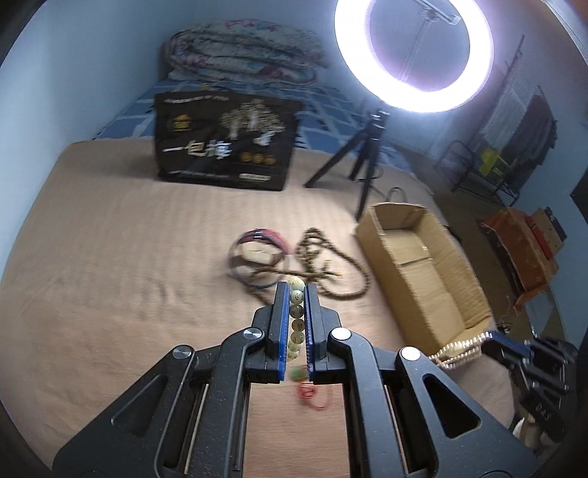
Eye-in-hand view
How far does the surface at x=349, y=341 lie from the point of view of this shot?
(A) 3.6 cm
(B) 7.5 cm
B
the depth at the surface at x=461, y=209?
(A) 95.8 cm
(B) 64.1 cm
(C) 143.1 cm
(D) 213.9 cm
C
Going by depth from the camera, is the surface at x=431, y=296 the nearer one relative to the surface at x=126, y=222?
(A) No
(B) Yes
A
Estimate the distance between the camera and the surface at x=203, y=165.
(A) 62.4 cm
(B) 35.0 cm
B
